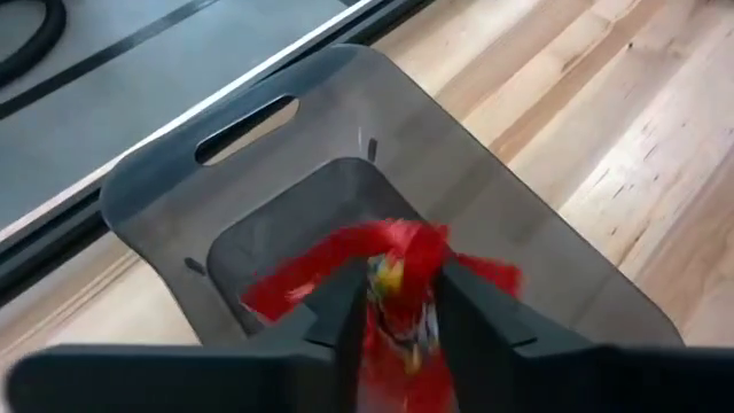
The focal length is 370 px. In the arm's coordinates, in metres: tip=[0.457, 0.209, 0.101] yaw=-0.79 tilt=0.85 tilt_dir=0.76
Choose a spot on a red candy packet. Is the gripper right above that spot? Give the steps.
Red candy packet: at (396, 270)
Spot straight below the gripper: (403, 274)
Error right in the picture ≈ -0.003 m
Error up in the picture ≈ -0.003 m
Picture right, in the arm's axes = (cos(yaw), sin(yaw)) = (cos(-0.79), sin(-0.79)) = (0.704, -0.710)
Picture up, in the arm's axes = (-sin(yaw), cos(yaw)) = (0.710, 0.704)
Move = error right × picture right + error up × picture up = -0.003 × (0.704, -0.710) + (-0.003) × (0.710, 0.704) = (-0.004, 0.000) m
New position = tip + move = (0.457, 0.209) + (-0.004, 0.000) = (0.453, 0.209) m
Length of the move = √((-0.004)² + 0.000²) = 0.004 m
Lined up (within 0.02 m)? 0.004 < 0.02, so yes
